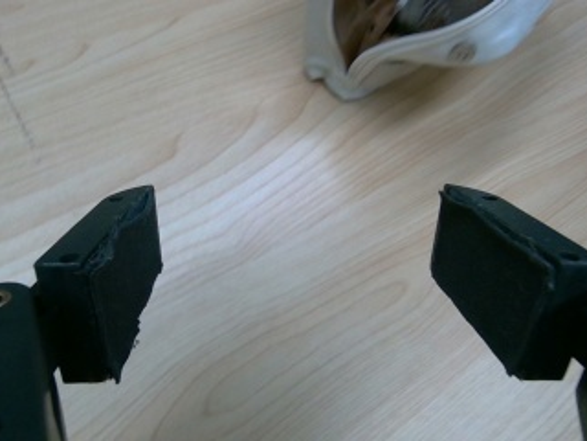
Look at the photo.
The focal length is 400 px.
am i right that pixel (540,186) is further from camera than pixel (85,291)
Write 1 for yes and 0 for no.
1

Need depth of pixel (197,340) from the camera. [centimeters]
The picture puts pixel (197,340) at a depth of 16.0 cm.

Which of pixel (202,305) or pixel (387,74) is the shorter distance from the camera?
Of pixel (202,305) and pixel (387,74), the lower depth value goes to pixel (202,305).

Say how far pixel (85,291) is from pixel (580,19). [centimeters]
The straight-line distance between pixel (85,291) and pixel (580,19) is 42.1 cm.

